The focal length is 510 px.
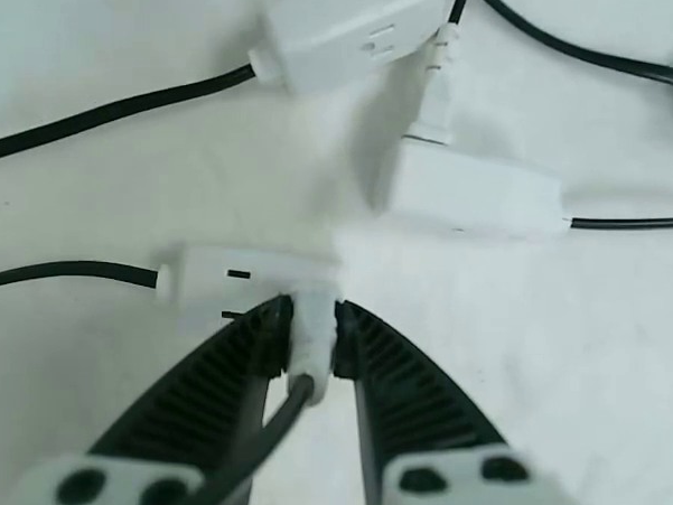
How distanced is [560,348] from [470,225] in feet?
0.187

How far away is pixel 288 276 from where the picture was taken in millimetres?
166

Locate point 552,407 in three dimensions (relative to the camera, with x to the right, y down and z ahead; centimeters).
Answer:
(7.0, 5.0, 17.0)

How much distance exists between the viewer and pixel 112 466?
76 millimetres

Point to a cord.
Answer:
(479, 195)

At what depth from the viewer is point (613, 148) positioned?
0.161 metres

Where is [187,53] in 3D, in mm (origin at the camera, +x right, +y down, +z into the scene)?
(-47, -63, 159)

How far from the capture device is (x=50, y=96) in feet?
0.523

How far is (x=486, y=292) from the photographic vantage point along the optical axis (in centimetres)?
16.7

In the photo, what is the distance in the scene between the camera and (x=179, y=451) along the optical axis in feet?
0.272

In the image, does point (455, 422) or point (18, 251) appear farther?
point (18, 251)

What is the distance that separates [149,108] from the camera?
159mm

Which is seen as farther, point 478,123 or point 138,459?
point 478,123

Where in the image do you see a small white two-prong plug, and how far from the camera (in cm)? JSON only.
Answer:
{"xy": [310, 353], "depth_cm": 11.5}

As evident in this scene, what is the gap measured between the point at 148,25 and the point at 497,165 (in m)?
0.116

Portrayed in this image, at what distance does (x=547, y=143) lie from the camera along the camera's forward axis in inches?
6.37

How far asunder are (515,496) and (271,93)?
129 mm

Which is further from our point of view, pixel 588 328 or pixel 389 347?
pixel 588 328

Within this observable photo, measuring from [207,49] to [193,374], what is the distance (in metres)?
0.106
